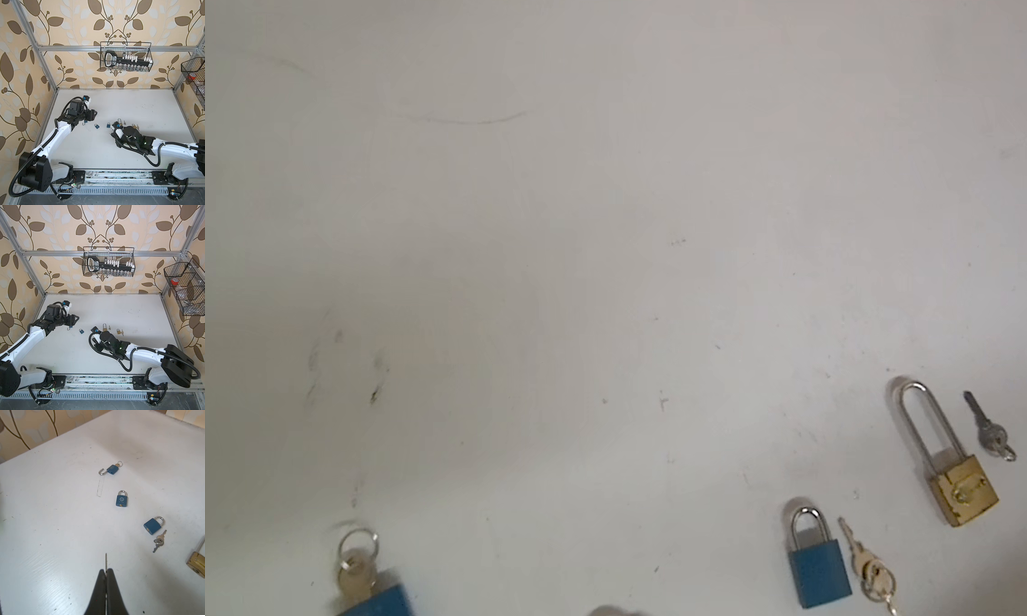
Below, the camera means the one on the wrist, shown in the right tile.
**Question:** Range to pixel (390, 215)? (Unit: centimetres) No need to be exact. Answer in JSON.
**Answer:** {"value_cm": 32}

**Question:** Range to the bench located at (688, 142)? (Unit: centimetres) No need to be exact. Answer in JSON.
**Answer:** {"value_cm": 36}

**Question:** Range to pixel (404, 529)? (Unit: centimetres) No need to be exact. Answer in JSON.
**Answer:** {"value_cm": 26}

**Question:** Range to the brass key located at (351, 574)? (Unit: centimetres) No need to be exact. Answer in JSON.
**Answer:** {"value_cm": 25}

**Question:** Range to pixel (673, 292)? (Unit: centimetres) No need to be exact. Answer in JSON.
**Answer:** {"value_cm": 32}

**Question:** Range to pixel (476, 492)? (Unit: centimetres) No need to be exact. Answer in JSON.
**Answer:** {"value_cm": 27}

